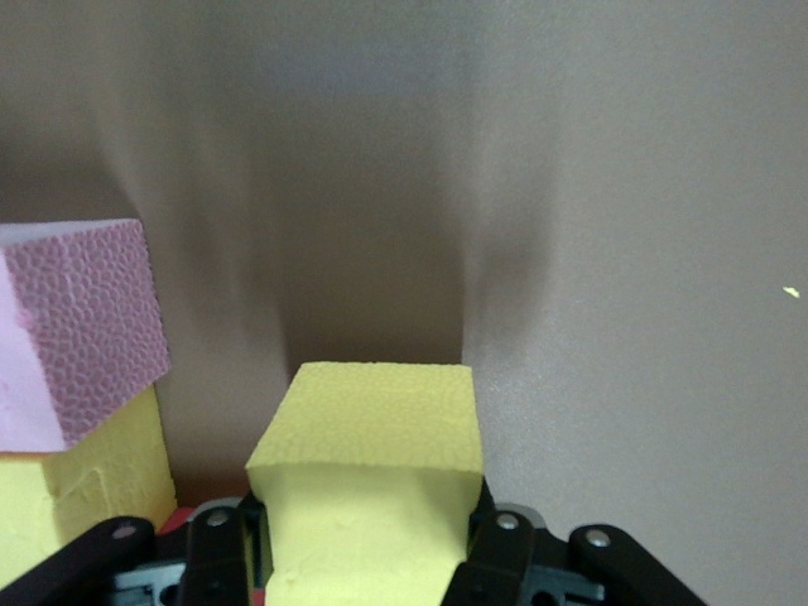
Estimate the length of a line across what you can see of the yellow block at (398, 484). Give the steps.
Actual size ≈ 5.6 cm
Endpoints: (251, 484), (480, 484)
Apparent size = 480 - 251 = 229 px
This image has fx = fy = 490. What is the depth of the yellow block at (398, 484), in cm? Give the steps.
Depth = focal length × actual size / apparent size = 490 × 5.6 / 229 = 12.0 cm
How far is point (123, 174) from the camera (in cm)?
17.3
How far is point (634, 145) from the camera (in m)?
0.159
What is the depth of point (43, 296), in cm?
13.3
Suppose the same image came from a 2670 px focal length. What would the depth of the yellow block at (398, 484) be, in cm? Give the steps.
Depth = focal length × actual size / apparent size = 2670 × 5.6 / 229 = 65.3 cm
